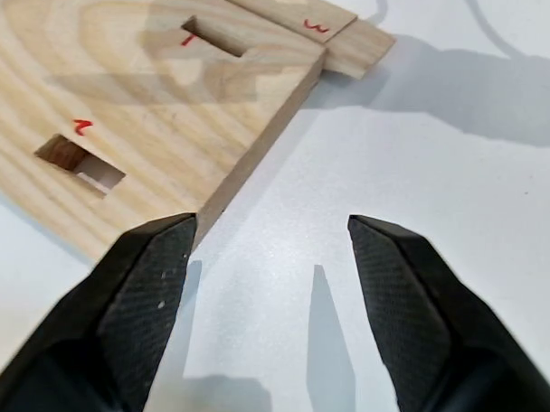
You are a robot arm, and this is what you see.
At what distance from the camera does point (463,221) appear? Tell me briefly.
Answer: Somewhere near 14.0 cm.
What is the depth value of point (130,107)? Tell me briefly.
Answer: Estimated at 12.1 cm.
Range to point (76,93)? Answer in a sentence.
Answer: The camera is 12.1 cm from point (76,93).
